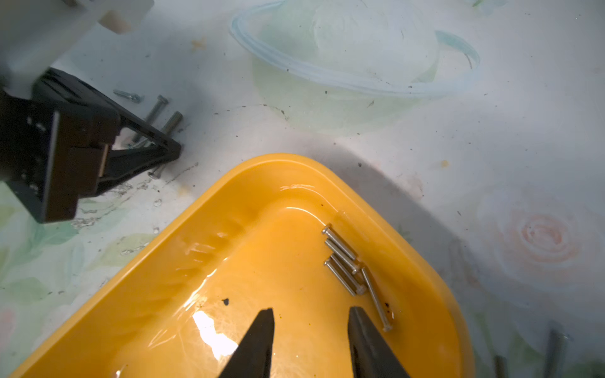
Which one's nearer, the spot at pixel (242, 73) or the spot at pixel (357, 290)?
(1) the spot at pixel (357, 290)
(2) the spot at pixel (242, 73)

1

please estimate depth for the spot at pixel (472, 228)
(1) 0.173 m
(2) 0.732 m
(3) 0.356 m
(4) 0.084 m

1

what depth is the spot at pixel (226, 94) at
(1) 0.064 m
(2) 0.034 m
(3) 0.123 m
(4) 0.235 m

4

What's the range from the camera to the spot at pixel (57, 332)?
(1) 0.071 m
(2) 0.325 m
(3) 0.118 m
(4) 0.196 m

3

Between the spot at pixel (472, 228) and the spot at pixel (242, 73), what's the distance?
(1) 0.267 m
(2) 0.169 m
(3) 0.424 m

1

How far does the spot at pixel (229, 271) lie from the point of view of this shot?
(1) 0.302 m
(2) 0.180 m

2

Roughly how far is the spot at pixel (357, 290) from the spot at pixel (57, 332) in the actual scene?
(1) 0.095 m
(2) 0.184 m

2

